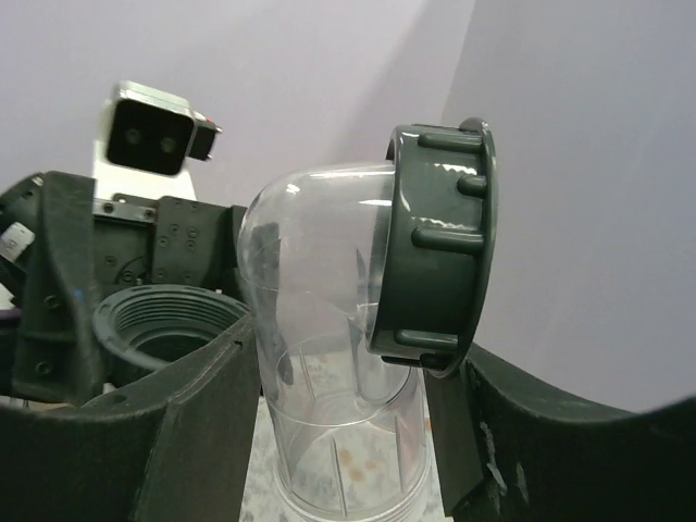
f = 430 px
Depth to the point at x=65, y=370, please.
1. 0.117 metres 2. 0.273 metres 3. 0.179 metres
3.
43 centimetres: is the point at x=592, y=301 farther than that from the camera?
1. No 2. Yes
2.
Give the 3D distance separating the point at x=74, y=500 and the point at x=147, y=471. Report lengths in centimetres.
1.1 centimetres
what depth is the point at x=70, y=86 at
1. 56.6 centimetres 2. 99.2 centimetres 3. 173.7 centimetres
1.
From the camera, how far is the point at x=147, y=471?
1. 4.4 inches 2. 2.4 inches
2.
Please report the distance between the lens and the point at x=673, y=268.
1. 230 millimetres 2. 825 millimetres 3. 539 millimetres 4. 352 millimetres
3.
